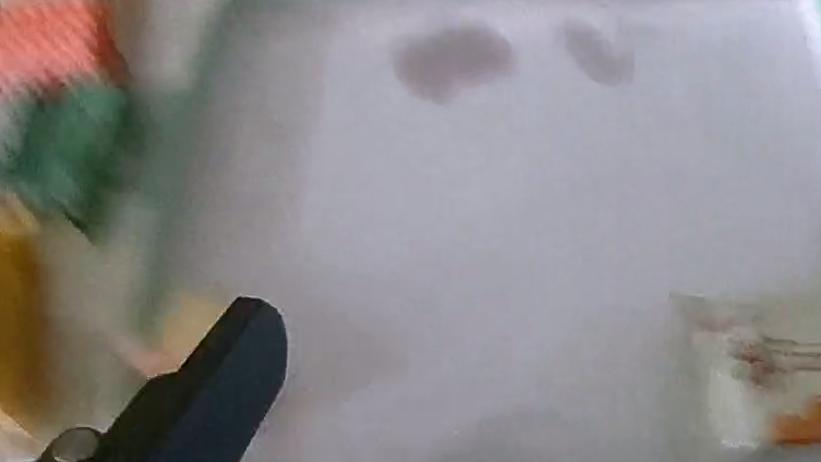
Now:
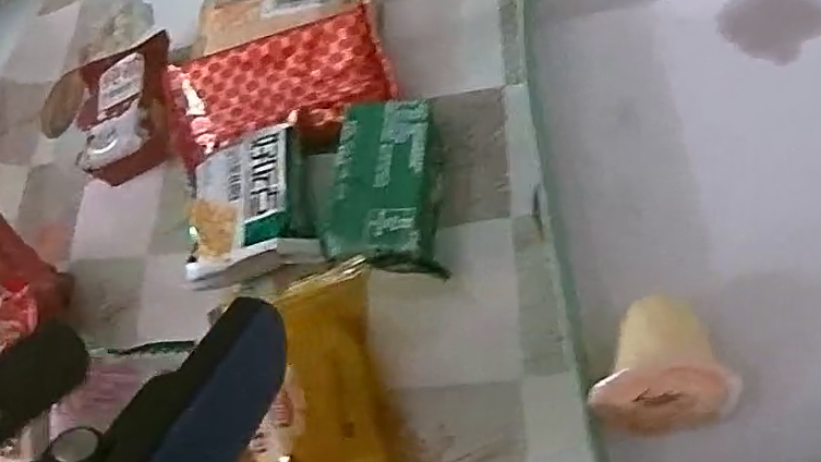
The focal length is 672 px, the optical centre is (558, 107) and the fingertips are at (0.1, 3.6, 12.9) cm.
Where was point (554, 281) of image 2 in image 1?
[149, 265]
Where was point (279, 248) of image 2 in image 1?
[2, 190]
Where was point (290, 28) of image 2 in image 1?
out of view
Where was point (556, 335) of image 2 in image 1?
[139, 308]
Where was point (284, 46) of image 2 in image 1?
[45, 14]
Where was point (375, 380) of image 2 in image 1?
[31, 305]
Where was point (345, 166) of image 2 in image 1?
[53, 129]
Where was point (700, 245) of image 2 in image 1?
[289, 267]
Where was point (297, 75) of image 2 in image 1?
[49, 42]
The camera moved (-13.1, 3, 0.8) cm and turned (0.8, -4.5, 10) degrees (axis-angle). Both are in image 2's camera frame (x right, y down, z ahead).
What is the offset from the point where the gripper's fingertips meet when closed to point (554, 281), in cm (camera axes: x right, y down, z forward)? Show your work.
Match in image 1: (149, 265)
Lens distortion: too large to triangulate
Depth by eye ≈ 23.5 cm
Right of the camera = (x - centre x) * depth / focal length = (554 - 558) * 23.5 / 672 = -0.1 cm
Down from the camera = (y - centre y) * depth / focal length = (281 - 107) * 23.5 / 672 = 6.1 cm
Offset = (right, down, depth) - fingertips = (-0.1, 6.1, 23.5) - (0.1, 3.6, 12.9) = (-0.2, 2.5, 10.6) cm
Between the fingers? no
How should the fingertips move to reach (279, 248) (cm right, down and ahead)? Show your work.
Match in image 1: (2, 190)
Lens distortion: too large to triangulate
Depth by eye ≈ 24.9 cm
Right of the camera ≈ -11.2 cm
Down from the camera ≈ 5.7 cm
Offset = (right, down, depth) - fingertips = (-11.2, 5.7, 24.9) - (0.1, 3.6, 12.9) = (-11.3, 2.1, 12.0) cm
Between the fingers? no
